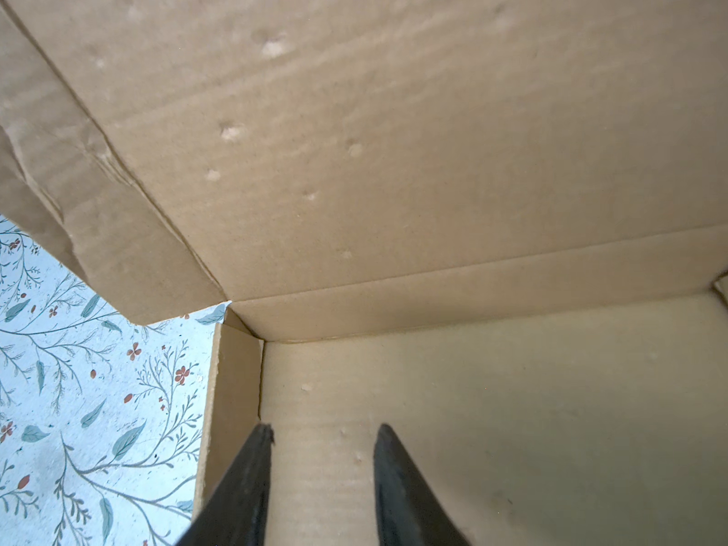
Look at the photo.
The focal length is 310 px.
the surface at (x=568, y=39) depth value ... 3.6 inches.
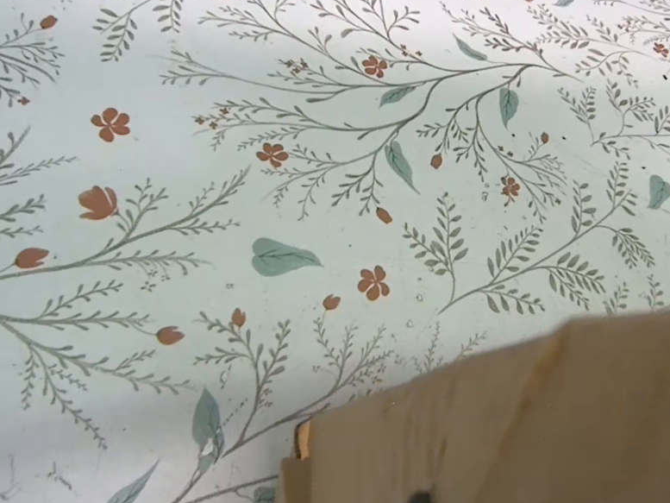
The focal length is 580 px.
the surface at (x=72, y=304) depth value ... 10.2 inches.
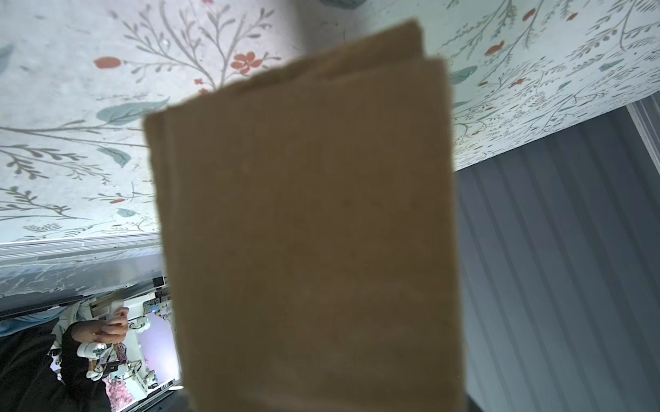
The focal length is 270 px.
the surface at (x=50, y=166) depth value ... 5.4 inches.
